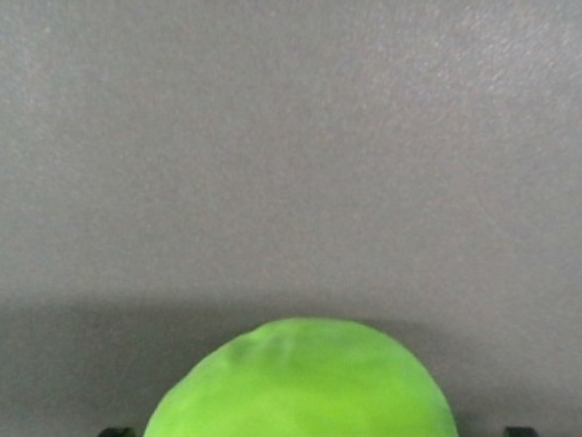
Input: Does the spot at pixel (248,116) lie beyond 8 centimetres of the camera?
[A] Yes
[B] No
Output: A
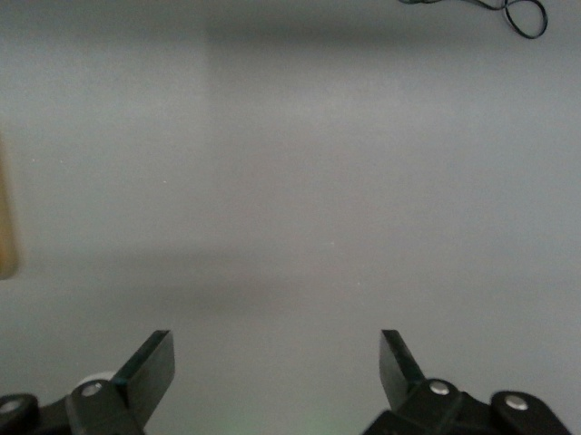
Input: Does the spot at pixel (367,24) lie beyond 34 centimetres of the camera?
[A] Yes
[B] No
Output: A
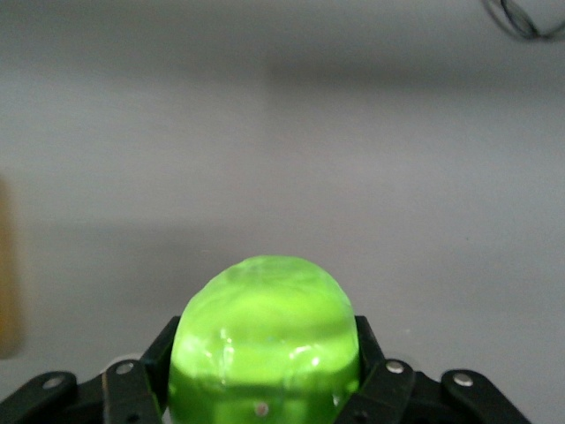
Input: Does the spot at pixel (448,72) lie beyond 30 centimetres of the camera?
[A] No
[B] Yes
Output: B
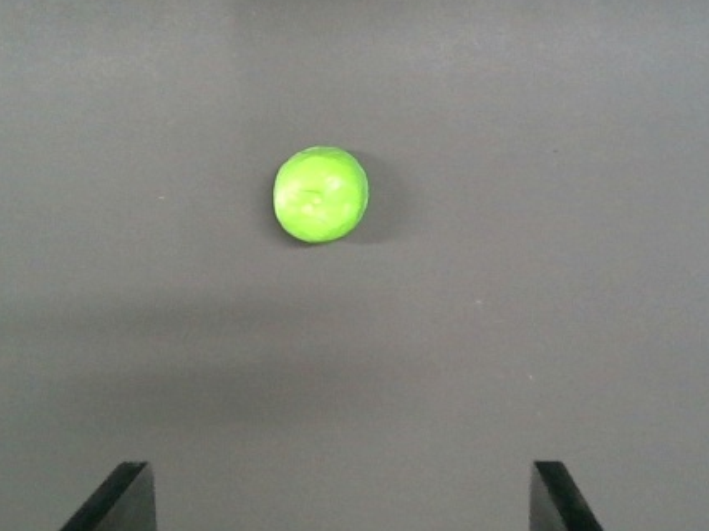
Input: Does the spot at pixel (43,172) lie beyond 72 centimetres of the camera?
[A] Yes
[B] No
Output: B
